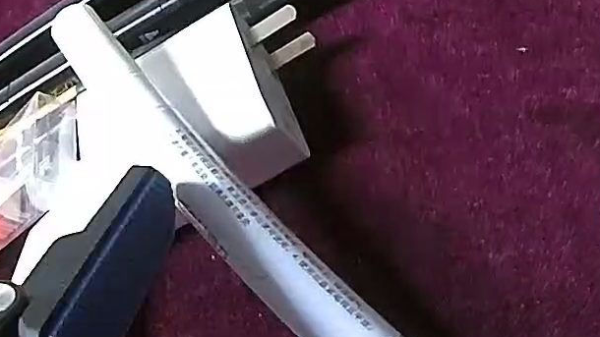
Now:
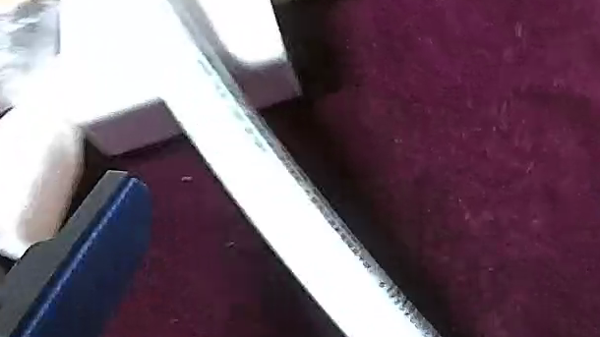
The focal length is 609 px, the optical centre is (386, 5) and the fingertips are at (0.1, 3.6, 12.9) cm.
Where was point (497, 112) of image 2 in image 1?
[509, 138]
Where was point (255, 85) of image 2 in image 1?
[254, 158]
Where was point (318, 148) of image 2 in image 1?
[328, 210]
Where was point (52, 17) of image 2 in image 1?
[69, 123]
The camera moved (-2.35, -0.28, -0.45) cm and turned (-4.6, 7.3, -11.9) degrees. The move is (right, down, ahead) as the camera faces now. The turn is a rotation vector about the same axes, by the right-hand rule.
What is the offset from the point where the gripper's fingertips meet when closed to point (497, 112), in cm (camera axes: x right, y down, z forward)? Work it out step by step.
Match in image 1: (509, 138)
Lens distortion: small
Without the rotation = (509, 138) rotated by (4.6, -7.3, 11.9) degrees = (405, 100)
Parallax in x = 405 - 497 = -92 px
Pixels from centre = 405 - 386 = 19 px
Depth = (focal length · move right - pixels from centre · move ahead) / parallax = (609 · (-2.35) - 19 · (-0.45)) / (-92) = (-1431.15 - (-8.55)) / (-92) = -1422.6 / (-92) = 15.5 cm
Right of the camera = (x - centre x) · depth / focal length = (497 - 386) · 15.5 / 609 = 2.8 cm
Down from the camera = (y - centre y) · depth / focal length = (112 - 5) · 15.5 / 609 = 2.7 cm
From the fingertips = (right, down, depth) - fingertips = (2.8, 2.7, 15.5) - (0.1, 3.6, 12.9) = (2.7, -0.9, 2.6) cm
If I closed now, would that point be between the fingertips? no
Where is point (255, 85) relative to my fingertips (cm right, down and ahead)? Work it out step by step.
Match in image 1: (254, 158)
Lens distortion: small
Without the rotation = (254, 158) rotated by (4.6, -7.3, 11.9) degrees = (148, 73)
Parallax in x = 148 - 255 = -107 px
Pixels from centre = 148 - 386 = -238 px
Depth = (focal length · move right - pixels from centre · move ahead) / parallax = (609 · (-2.35) - (-238) · (-0.45)) / (-107) = (-1431.15 - 107.1) / (-107) = -1538.25 / (-107) = 14.4 cm
Right of the camera = (x - centre x) · depth / focal length = (255 - 386) · 14.4 / 609 = -3.1 cm
Down from the camera = (y - centre y) · depth / focal length = (85 - 5) · 14.4 / 609 = 1.9 cm
From the fingertips = (right, down, depth) - fingertips = (-3.1, 1.9, 14.4) - (0.1, 3.6, 12.9) = (-3.2, -1.7, 1.5) cm
If I closed now, would that point be between the fingertips? no
